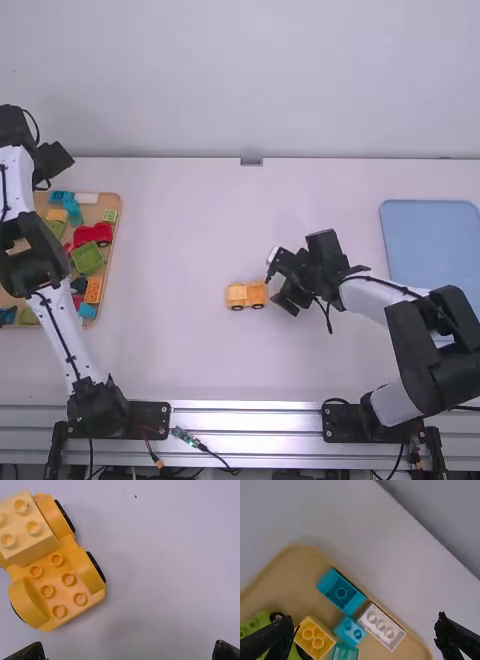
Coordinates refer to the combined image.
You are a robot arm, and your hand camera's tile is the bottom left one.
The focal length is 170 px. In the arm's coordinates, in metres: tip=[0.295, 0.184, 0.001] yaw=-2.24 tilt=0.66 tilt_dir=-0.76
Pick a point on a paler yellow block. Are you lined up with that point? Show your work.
Paler yellow block: at (22, 529)
Where the gripper would land if lowered vertically: (125, 643)
Gap right in the image ≈ -0.064 m
Gap up in the image ≈ 0.072 m
Image right, in the arm's axes = (cos(yaw), sin(yaw)) = (cos(-2.24), sin(-2.24)) = (-0.620, -0.784)
Image up, in the arm's axes = (-sin(yaw), cos(yaw)) = (0.784, -0.620)
Move = gap right × image right + gap up × image up = -0.064 × (-0.620, -0.784) + 0.072 × (0.784, -0.620) = (0.096, 0.006) m
New position = tip + move = (0.295, 0.184) + (0.096, 0.006) = (0.391, 0.190) m
Distance to move = √(0.096² + 0.006²) = 0.096 m
Lined up (within 0.02 m)? 0.096 ≥ 0.02, so no
